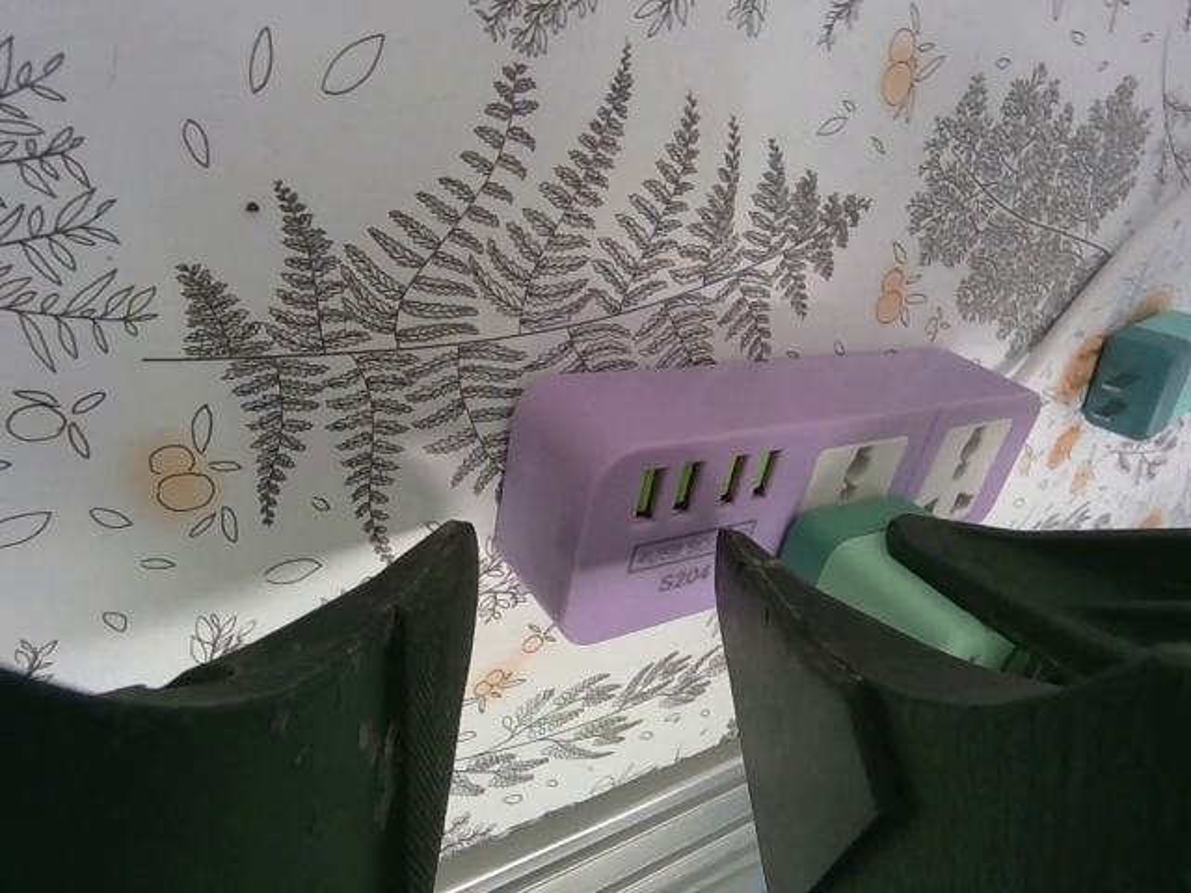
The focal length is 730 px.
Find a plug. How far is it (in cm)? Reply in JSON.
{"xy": [1139, 391], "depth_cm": 28.6}
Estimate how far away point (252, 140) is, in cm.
11.0
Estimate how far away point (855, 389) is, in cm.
17.8
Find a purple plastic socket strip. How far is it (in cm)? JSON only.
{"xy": [629, 466], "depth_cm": 13.6}
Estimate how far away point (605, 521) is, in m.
0.14
